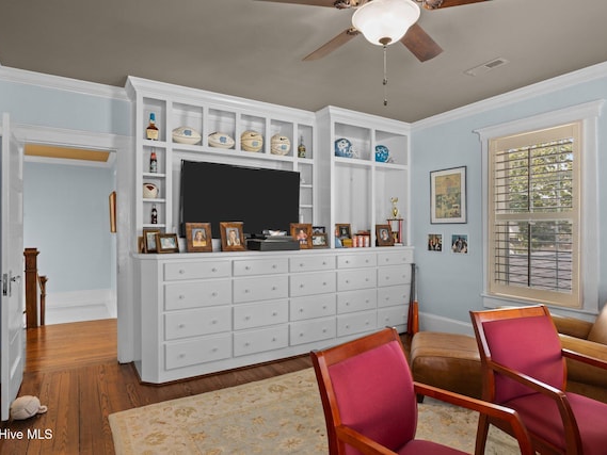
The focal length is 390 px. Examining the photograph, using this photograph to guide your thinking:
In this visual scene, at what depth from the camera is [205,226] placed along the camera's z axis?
12.0ft

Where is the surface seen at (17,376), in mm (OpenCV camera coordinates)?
(-2122, 1108, 2872)

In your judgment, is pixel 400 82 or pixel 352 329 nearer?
pixel 400 82

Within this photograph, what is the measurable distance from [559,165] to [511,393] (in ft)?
8.16

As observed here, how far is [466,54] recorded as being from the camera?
299 centimetres

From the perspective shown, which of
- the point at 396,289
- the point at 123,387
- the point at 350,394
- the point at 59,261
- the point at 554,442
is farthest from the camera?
the point at 59,261

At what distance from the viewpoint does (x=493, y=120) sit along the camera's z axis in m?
4.11

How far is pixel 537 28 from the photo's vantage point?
8.54 ft

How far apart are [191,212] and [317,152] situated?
1632 mm

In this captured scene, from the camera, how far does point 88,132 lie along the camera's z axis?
351 centimetres

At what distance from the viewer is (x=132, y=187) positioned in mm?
3671

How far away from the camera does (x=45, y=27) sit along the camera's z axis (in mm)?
2548

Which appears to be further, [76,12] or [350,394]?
[76,12]

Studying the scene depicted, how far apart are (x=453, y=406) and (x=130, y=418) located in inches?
87.2

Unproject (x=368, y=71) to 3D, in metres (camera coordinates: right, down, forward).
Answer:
(0.54, -1.30, 3.30)

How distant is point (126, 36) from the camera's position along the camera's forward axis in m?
2.67

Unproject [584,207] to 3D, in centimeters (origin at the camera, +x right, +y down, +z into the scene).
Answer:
(239, -17, 339)

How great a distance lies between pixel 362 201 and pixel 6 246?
3.74 meters

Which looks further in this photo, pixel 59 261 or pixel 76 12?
pixel 59 261

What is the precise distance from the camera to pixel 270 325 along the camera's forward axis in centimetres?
375

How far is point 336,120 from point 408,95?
82 centimetres

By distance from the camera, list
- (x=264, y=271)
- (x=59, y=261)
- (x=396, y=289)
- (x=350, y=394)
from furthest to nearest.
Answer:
(x=59, y=261), (x=396, y=289), (x=264, y=271), (x=350, y=394)

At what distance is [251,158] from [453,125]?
7.70ft
